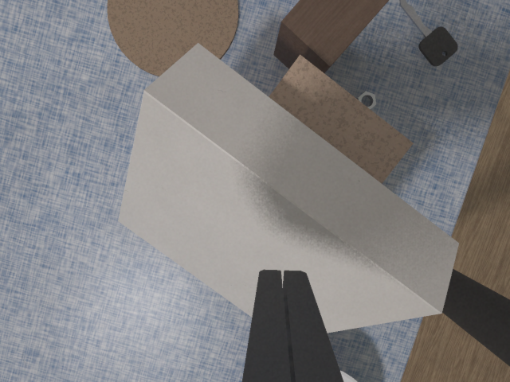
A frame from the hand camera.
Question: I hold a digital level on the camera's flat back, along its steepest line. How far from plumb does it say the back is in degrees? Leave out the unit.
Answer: 85

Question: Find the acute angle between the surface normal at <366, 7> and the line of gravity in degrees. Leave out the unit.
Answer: 0

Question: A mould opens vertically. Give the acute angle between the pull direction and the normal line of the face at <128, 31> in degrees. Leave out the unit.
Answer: 0

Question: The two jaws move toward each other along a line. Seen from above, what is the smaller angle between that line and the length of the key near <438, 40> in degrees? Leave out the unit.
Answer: 47

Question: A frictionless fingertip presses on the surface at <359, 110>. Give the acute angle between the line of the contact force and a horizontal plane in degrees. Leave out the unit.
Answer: 90

